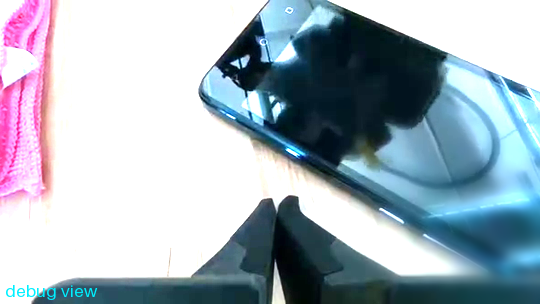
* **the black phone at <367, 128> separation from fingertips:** 5.5 centimetres
